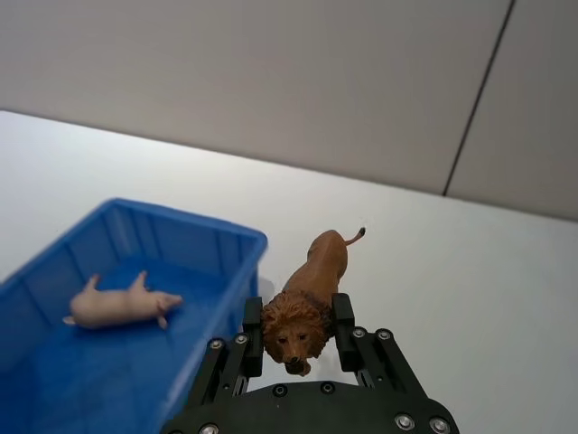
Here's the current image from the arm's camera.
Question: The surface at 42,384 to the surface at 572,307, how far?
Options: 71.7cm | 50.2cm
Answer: 50.2cm

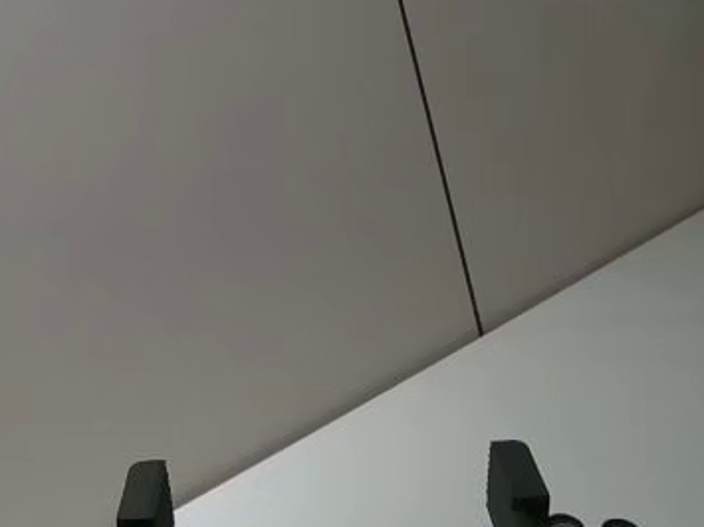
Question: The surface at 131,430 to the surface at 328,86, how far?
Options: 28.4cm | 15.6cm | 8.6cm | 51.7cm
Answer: 28.4cm

